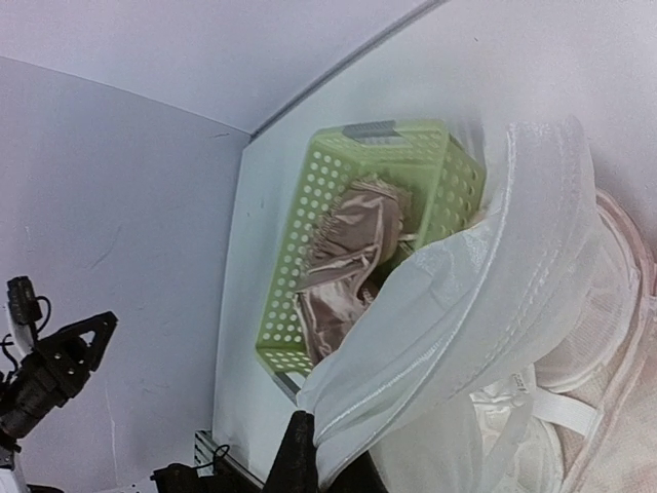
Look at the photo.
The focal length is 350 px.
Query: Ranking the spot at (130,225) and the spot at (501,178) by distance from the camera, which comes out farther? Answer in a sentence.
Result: My answer is the spot at (130,225).
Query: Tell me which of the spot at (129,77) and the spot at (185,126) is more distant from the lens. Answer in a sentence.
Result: The spot at (185,126) is further.
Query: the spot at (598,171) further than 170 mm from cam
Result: Yep.
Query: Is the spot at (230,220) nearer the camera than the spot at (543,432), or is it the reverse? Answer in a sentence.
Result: The spot at (543,432) is closer.
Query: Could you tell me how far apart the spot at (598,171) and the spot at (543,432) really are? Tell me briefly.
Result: roughly 209 mm
